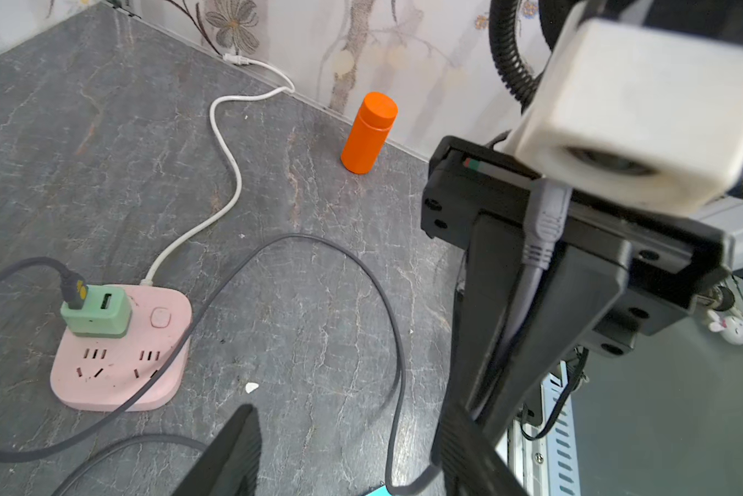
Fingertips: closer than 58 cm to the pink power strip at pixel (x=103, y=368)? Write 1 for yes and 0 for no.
1
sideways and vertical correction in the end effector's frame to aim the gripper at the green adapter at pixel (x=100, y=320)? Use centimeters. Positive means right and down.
-19.5, 11.4
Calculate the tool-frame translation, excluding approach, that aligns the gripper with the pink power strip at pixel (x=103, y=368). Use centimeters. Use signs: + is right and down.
-20.2, 15.8
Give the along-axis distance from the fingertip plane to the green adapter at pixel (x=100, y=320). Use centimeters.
16.3
